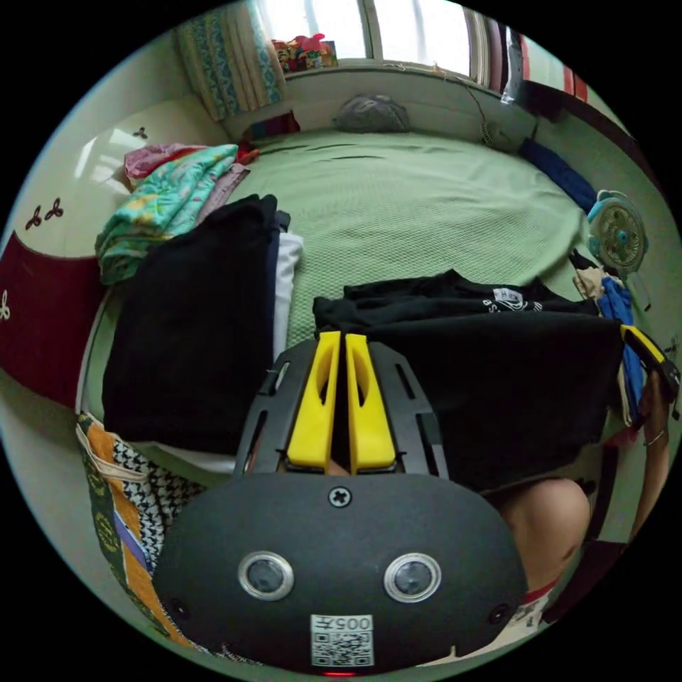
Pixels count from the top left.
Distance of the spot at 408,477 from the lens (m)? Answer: The spot at 408,477 has a depth from the camera of 0.05m.
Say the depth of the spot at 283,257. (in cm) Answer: In this image, the depth of the spot at 283,257 is roughly 28cm.
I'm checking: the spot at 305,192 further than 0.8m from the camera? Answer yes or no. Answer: No
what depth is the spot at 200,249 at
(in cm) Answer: In this image, the depth of the spot at 200,249 is roughly 23cm.
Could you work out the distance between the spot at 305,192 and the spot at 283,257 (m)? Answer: The spot at 305,192 and the spot at 283,257 are 0.32m apart.
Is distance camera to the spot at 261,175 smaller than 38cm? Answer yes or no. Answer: No
